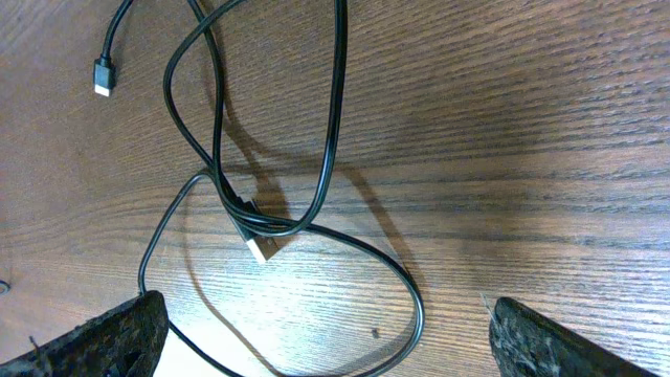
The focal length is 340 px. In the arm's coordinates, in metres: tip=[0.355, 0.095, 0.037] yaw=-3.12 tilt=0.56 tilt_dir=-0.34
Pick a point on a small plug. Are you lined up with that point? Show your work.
Small plug: at (103, 67)
Spot straight below the gripper: (392, 251)
Gap right in the image ≈ -0.178 m
Gap up in the image ≈ 0.077 m
Image right, in the arm's axes = (cos(yaw), sin(yaw)) = (cos(-3.12), sin(-3.12)) = (-1.000, -0.022)
Image up, in the arm's axes = (-sin(yaw), cos(yaw)) = (0.022, -1.000)
Move = gap right × image right + gap up × image up = -0.178 × (-1.000, -0.022) + 0.077 × (0.022, -1.000) = (0.180, -0.073) m
New position = tip + move = (0.355, 0.095) + (0.180, -0.073) = (0.535, 0.022) m
Distance to move = √(0.180² + (-0.073)²) = 0.194 m
Lined up (within 0.02 m)? 0.194 ≥ 0.02, so no
